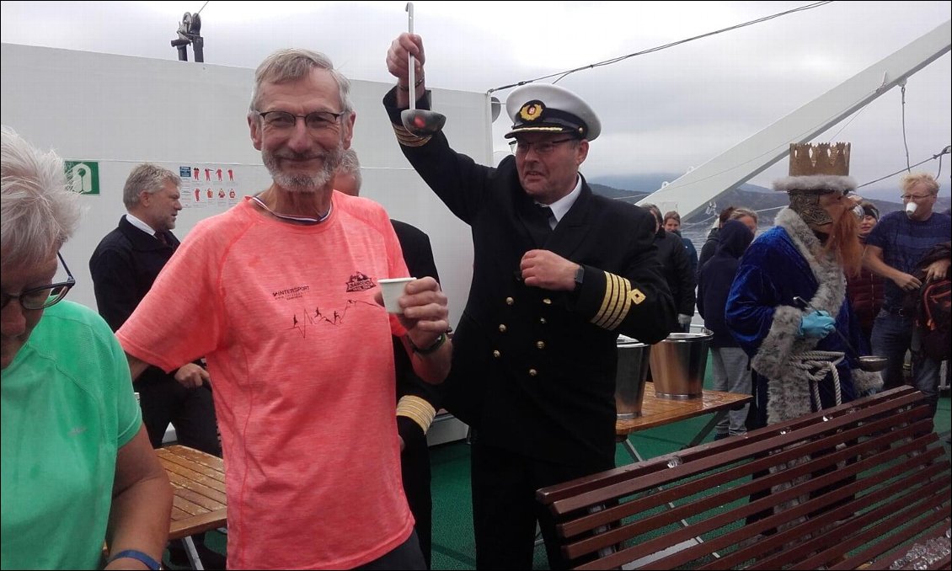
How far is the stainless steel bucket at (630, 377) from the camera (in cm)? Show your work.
Edges: (633, 339), (629, 419)
True size ≈ 36.4 cm
Size in the image = √((633 − 629)² + (419 − 339)²) = 80 px
Focal length ≈ 770 px
Distance = focal length × true size / size in the image = 770 × 36.4 / 80 = 350.4 cm
